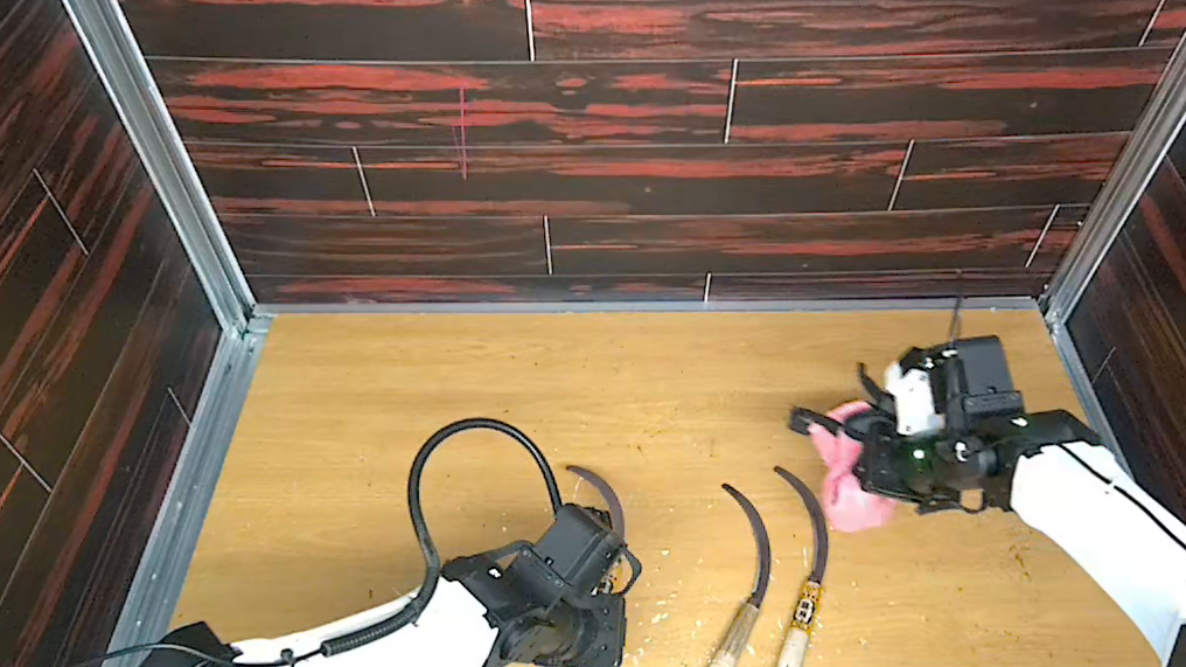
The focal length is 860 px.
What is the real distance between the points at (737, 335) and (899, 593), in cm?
41.6
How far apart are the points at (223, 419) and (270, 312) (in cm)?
19.5
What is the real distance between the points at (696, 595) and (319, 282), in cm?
69.1
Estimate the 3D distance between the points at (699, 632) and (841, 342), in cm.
47.8
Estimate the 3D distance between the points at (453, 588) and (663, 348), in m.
0.64
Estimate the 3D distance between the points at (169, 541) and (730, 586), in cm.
67.4
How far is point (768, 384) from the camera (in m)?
1.14
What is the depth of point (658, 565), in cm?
97.2
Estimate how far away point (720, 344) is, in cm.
119.3
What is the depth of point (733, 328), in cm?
120.8
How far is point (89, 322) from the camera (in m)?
0.92
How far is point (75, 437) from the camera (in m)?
0.91
